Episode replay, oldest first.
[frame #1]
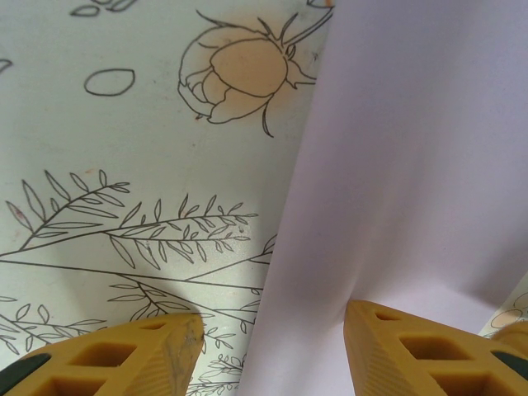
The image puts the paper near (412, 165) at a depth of 7.3 cm.
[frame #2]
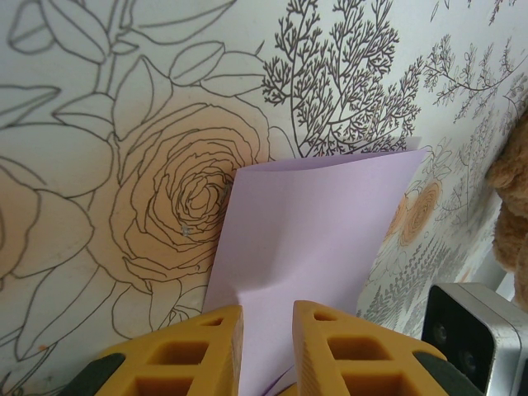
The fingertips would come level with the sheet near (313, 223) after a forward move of 1.6 cm.
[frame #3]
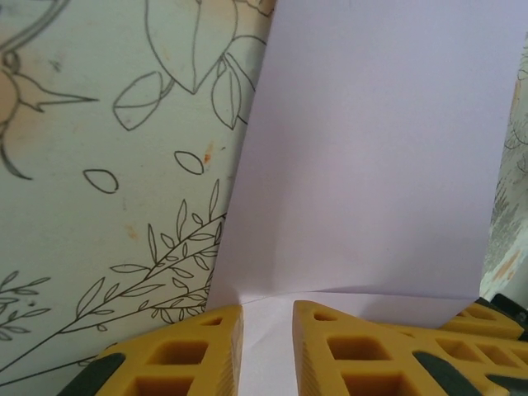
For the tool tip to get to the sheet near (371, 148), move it 2.9 cm to the right, 4.6 cm up and 1.7 cm forward.
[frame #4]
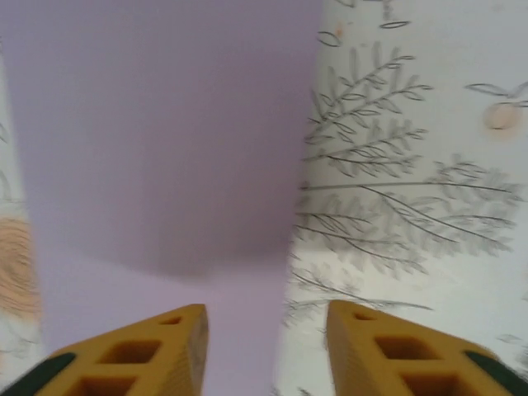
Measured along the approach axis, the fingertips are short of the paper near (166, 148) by 3.6 cm.
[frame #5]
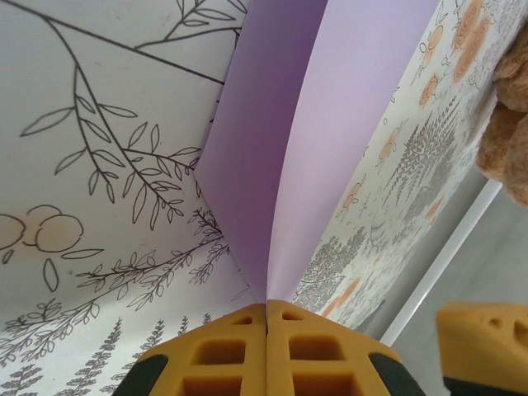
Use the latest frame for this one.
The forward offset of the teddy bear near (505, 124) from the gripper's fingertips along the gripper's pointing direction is 26.8 cm.
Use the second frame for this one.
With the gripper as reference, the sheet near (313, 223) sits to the right.
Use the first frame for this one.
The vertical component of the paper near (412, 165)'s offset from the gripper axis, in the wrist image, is 4.7 cm up.
